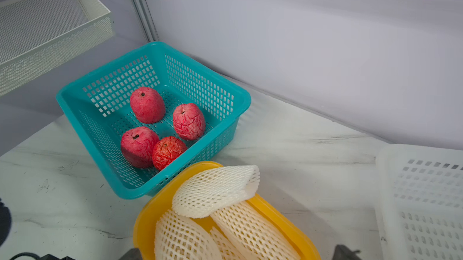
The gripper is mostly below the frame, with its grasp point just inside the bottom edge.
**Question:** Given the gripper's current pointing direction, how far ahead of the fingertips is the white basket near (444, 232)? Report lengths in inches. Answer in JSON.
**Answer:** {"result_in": 6.1}

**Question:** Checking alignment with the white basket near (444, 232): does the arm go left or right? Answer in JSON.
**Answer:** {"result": "right"}

